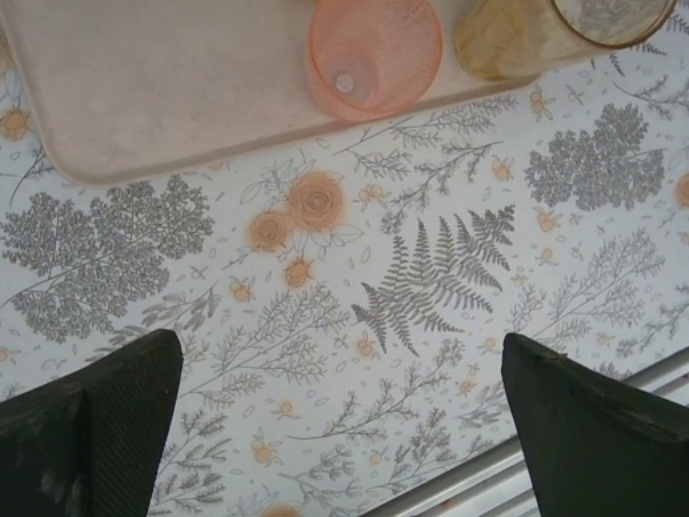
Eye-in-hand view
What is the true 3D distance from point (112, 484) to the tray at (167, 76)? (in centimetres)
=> Roughly 32.4 centimetres.
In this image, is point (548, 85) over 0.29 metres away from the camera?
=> Yes.
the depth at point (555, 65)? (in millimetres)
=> I'd say 330 millimetres.
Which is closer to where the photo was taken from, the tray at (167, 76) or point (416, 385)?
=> That's the tray at (167, 76).
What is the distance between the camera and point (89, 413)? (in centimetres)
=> About 9.4 centimetres from the camera.
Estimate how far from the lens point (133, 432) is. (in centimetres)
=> The camera is 11.4 centimetres from point (133, 432).
